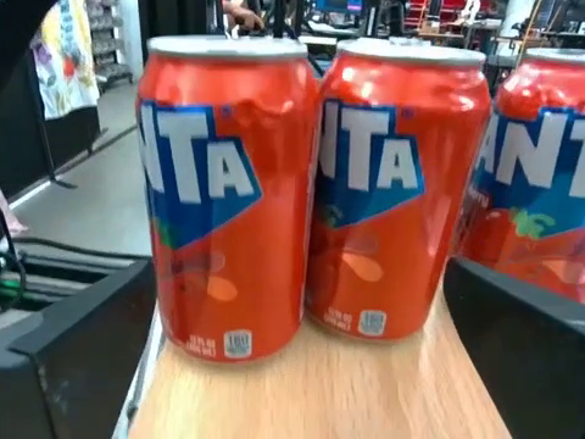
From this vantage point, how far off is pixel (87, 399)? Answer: 70 mm
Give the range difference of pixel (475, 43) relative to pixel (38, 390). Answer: 4373 mm
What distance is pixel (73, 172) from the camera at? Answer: 2364 mm
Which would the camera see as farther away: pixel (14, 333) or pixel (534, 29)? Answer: pixel (534, 29)
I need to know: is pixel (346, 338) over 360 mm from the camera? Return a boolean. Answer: false
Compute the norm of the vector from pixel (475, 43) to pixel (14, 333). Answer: 5194 mm
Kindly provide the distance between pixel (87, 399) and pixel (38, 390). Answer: 16 mm
